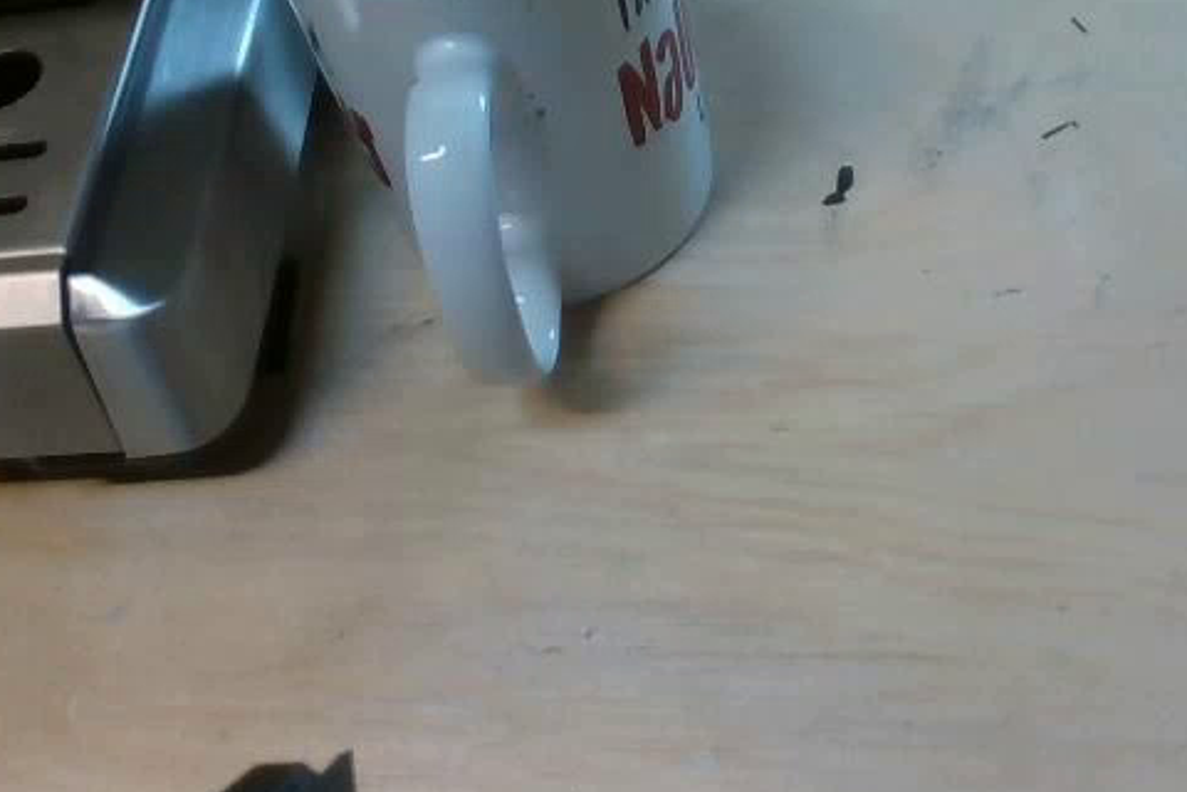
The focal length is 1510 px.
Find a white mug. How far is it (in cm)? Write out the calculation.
Position in the image: (560, 97)
Edges: (361, 134), (698, 67)
Span in pixels = sqrt((698 - 361)**2 + (134 - 67)**2) = 344 px
Physical span ~ 7.5 cm
Depth = focal length * physical span / span in pixels = 1510 * 7.5 / 344 = 32.9 cm
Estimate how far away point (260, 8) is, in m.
0.353
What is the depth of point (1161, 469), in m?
0.316
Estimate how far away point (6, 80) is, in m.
0.344
